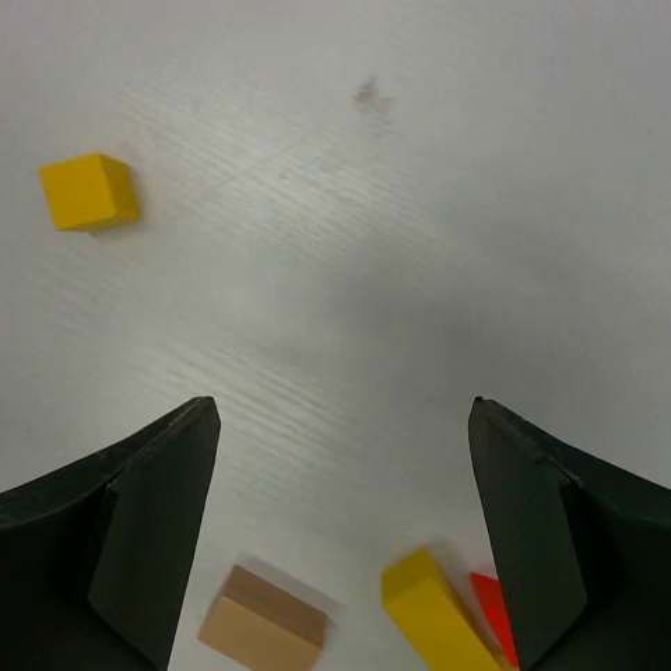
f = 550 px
If the arm was aimed at the small yellow block at (88, 189) but stopped at the red triangle at (492, 611), on which side of its target did it miss, left or right? -> Right
A cursor meant for the tan block at (256, 622) was placed on the red triangle at (492, 611) by mistake. Which direction, as seen in this photo, corrects it: left or right? -> Left
Cropping in from just one edge, from which edge, top or bottom, would the small yellow block at (88, 189) survive longer than the tan block at (256, 622)? -> Bottom
After the wrist spins the camera 360 degrees about its viewing axis, where does the small yellow block at (88, 189) appear, right or left? -> Left
